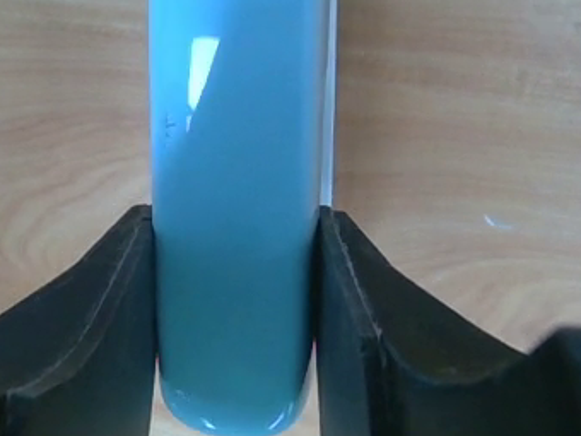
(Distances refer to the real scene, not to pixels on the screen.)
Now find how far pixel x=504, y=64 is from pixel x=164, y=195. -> 7.9 centimetres
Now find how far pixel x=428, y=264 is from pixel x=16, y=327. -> 11.4 centimetres
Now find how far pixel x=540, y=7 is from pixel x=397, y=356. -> 9.9 centimetres
